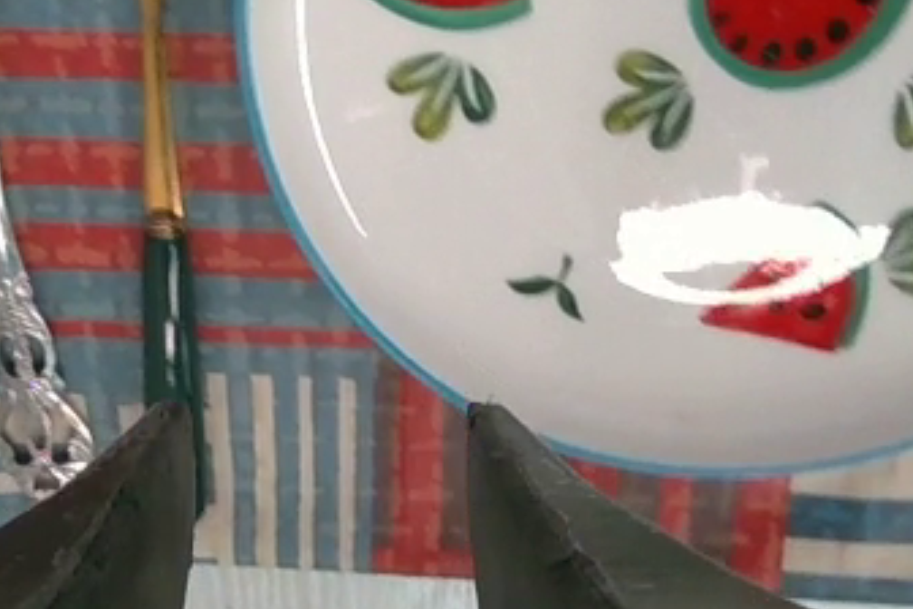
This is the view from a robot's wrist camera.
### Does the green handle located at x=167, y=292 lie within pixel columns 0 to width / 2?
yes

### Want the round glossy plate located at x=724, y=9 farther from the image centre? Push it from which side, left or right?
left

